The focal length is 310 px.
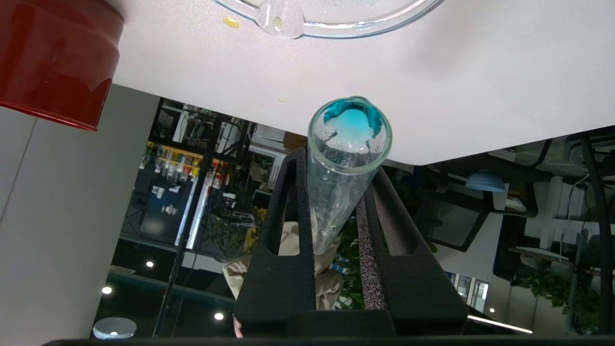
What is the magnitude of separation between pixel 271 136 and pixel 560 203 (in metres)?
2.597

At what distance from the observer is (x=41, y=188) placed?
529 millimetres

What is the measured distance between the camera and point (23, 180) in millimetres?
487

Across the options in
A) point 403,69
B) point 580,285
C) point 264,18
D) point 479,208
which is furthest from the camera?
point 580,285

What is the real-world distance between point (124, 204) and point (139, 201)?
3711mm

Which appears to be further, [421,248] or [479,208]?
[479,208]

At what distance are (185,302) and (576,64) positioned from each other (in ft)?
14.181

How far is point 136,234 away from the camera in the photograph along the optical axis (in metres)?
4.205

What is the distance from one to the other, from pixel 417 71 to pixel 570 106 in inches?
3.81

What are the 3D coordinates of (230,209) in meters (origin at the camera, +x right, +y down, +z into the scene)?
(-0.642, 0.340, 2.703)

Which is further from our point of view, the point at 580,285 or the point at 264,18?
the point at 580,285

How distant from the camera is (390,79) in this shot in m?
0.223

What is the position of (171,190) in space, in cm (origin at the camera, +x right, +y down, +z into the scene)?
(-173.8, 25.9, 404.6)

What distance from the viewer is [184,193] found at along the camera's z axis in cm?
404.0

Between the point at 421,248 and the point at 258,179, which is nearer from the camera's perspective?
the point at 421,248

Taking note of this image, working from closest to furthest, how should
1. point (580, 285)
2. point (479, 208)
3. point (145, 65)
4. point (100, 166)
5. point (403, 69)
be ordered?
point (403, 69) → point (145, 65) → point (100, 166) → point (479, 208) → point (580, 285)

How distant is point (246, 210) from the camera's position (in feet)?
9.098

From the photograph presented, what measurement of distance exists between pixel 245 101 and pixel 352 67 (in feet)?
0.653

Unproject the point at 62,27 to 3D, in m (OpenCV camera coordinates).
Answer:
(-0.155, -0.092, 0.196)

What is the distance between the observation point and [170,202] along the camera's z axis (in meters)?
4.088

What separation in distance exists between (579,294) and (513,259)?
0.542 metres

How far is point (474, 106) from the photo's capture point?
0.750ft

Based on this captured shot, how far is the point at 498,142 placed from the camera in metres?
0.289
